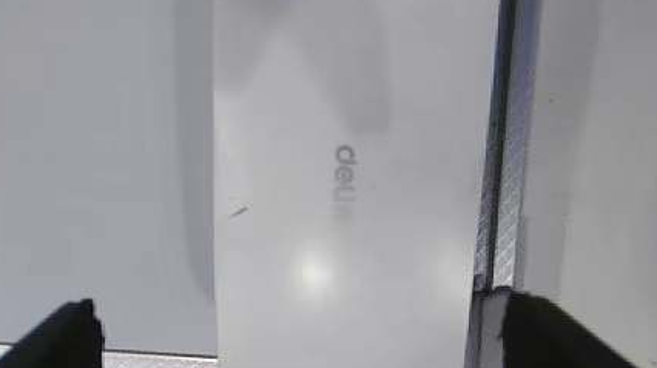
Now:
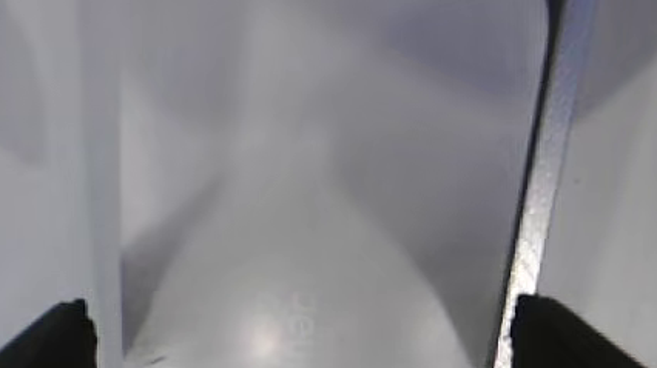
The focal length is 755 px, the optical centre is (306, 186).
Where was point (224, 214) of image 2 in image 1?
[285, 93]
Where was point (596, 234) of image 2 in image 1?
[566, 136]
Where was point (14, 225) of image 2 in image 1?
[121, 150]
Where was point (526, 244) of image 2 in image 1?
[512, 140]
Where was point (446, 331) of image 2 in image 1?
[448, 176]
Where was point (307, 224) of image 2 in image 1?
[344, 96]
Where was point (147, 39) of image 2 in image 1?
out of view
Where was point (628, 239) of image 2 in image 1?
[592, 138]
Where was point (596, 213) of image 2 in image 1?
[564, 117]
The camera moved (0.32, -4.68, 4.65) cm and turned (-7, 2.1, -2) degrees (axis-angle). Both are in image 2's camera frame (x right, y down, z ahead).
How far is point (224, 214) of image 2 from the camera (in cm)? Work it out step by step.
Match in image 1: (285, 93)
Lens distortion: small
Corrected for the turn = (285, 93) rotated by (7, -2.1, 2) degrees = (261, -4)
Shift in y = -4 - 214 = -218 px
Pixels from centre = -4 - 186 = -190 px
Depth = (focal length × move down - pixels from centre × move ahead) / shift = (755 × (-4.68) - (-190) × 4.65) / (-218) = (-3533.4 - (-883.5)) / (-218) = -2649.9 / (-218) = 12.2 cm
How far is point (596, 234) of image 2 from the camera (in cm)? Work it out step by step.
Match in image 1: (566, 136)
Lens distortion: small
Corrected for the turn = (566, 136) rotated by (7, -2.1, 2) degrees = (542, 52)
Shift in y = 52 - 234 = -182 px
Pixels from centre = 52 - 186 = -134 px
Depth = (focal length × move down - pixels from centre × move ahead) / shift = (755 × (-4.68) - (-134) × 4.65) / (-182) = (-3533.4 - (-623.1)) / (-182) = -2910.3 / (-182) = 16.0 cm
